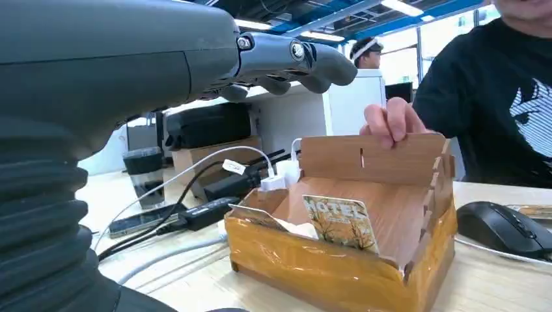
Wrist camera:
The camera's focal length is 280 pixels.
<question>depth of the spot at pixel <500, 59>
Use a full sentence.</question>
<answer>In this image, the depth of the spot at pixel <500, 59> is roughly 58.2 centimetres.</answer>
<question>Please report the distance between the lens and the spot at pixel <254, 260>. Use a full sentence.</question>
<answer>The distance from the camera to the spot at pixel <254, 260> comes out to 30.6 centimetres.</answer>
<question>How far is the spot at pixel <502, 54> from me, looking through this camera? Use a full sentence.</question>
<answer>The spot at pixel <502, 54> has a depth from the camera of 58.1 centimetres.</answer>
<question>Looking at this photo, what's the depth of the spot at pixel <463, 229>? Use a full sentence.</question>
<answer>The spot at pixel <463, 229> appears at a camera distance of 35.0 centimetres.</answer>
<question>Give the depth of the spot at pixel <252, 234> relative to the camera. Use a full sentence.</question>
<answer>The spot at pixel <252, 234> is at a depth of 29.8 centimetres.</answer>
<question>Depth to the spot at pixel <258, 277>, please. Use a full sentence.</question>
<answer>In this image, the depth of the spot at pixel <258, 277> is roughly 31.1 centimetres.</answer>
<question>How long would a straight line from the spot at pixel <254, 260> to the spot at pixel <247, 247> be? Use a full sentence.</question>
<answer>The spot at pixel <254, 260> and the spot at pixel <247, 247> are 1.6 centimetres apart.</answer>
